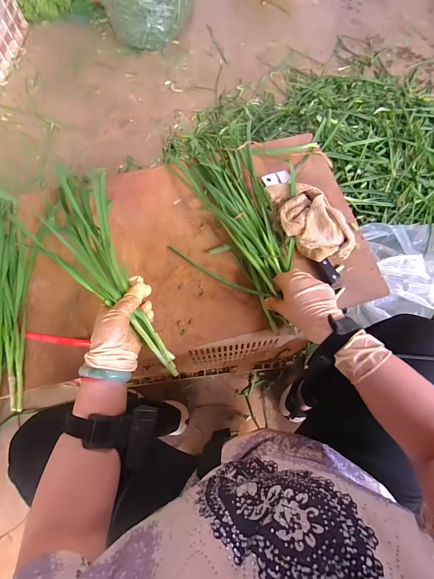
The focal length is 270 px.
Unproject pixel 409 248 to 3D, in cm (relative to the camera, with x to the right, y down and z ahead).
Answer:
(50.3, -10.8, 71.6)

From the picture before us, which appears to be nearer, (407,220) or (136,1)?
(407,220)

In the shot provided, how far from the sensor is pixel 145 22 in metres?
1.20

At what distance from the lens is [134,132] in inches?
44.98

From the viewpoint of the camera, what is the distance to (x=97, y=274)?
1.351ft

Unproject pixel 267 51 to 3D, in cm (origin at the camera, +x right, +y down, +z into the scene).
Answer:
(24.0, -113.2, 130.1)

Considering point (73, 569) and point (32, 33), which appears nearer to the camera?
point (73, 569)

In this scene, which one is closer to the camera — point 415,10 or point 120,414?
point 120,414

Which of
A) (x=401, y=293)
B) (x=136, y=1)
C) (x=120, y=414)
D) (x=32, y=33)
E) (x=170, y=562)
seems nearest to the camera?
(x=170, y=562)

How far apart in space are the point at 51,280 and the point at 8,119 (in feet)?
3.62

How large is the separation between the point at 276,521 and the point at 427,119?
1278mm

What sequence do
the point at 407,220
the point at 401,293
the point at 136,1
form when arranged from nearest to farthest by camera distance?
1. the point at 401,293
2. the point at 407,220
3. the point at 136,1

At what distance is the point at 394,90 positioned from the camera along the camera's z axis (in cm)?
118.8

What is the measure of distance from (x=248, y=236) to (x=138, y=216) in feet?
0.76

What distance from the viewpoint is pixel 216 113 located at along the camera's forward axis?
3.837 ft

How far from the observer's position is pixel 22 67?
1.28m

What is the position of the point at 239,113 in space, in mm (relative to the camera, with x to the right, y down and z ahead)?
(94, -752, 1166)

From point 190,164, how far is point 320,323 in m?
0.43

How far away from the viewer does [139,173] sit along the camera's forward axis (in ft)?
1.95

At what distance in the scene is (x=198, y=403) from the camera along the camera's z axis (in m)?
0.79

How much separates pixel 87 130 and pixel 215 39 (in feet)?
2.64

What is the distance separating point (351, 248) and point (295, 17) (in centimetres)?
157.8

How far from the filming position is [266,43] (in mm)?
1319
